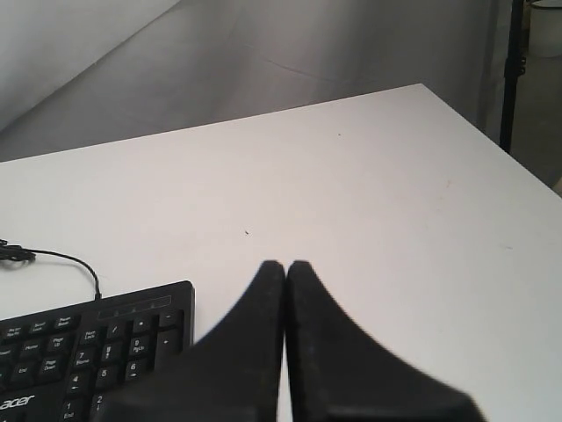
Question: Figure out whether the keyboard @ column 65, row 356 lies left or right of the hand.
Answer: Left

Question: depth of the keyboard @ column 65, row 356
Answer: 317 mm

